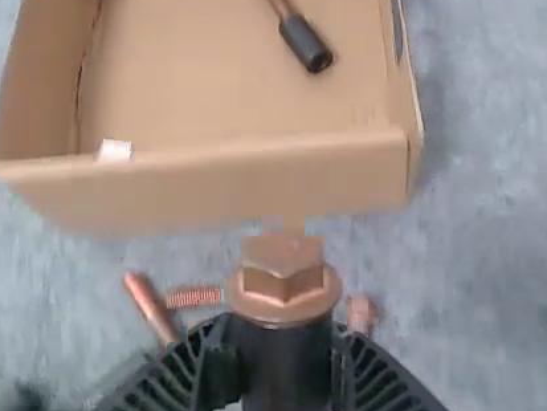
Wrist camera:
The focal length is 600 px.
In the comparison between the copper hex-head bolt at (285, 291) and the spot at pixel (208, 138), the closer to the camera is the copper hex-head bolt at (285, 291).
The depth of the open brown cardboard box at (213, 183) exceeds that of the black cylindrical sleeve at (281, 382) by 161 millimeters.
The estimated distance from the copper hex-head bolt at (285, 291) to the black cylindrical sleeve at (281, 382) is 20 millimeters.
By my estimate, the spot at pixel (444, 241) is 295 millimeters from the camera.
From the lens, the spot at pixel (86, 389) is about 293 millimeters away.
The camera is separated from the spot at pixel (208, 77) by 364 millimeters.
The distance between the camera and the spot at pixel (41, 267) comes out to 328 millimeters.
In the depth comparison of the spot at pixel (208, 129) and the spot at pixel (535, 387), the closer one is the spot at pixel (535, 387).
